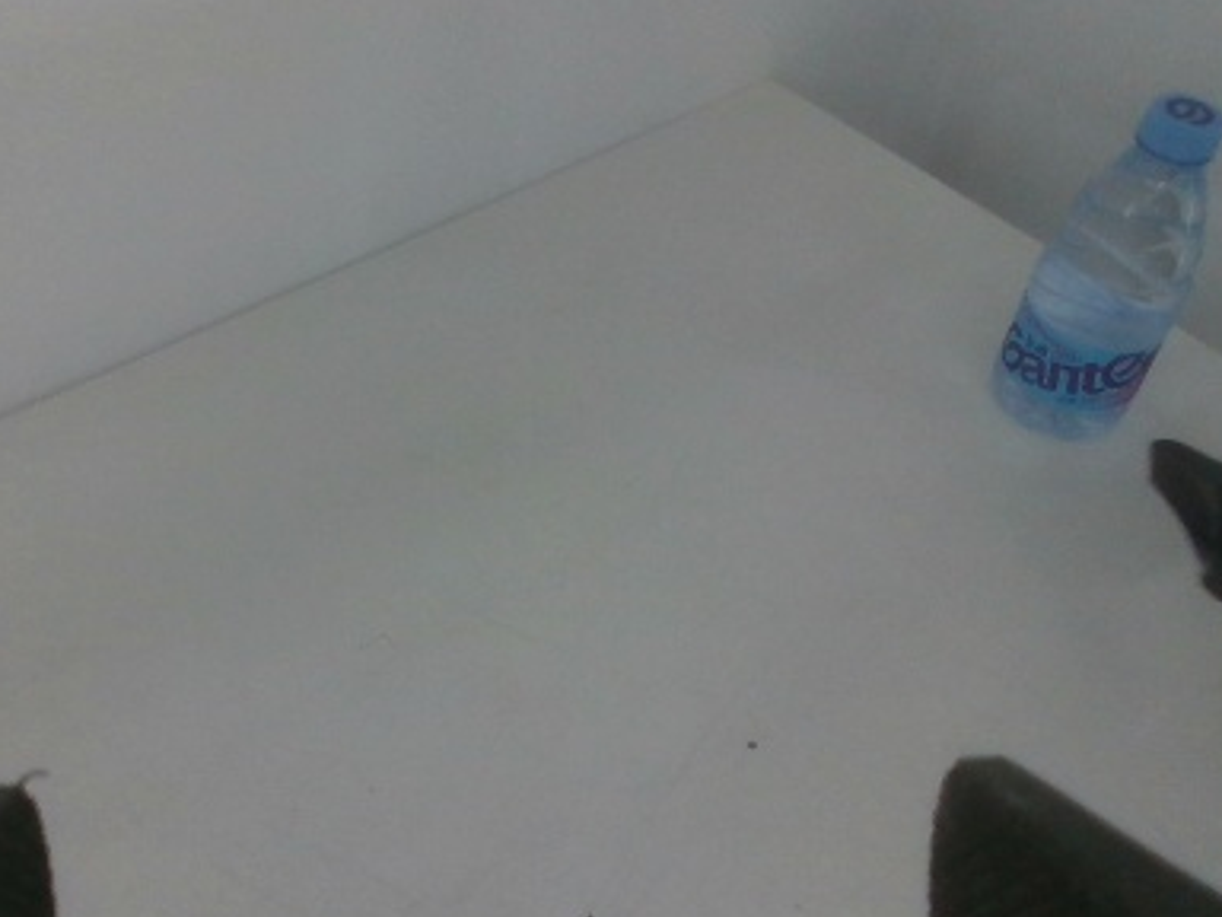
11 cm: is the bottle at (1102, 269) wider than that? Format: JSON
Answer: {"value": false}
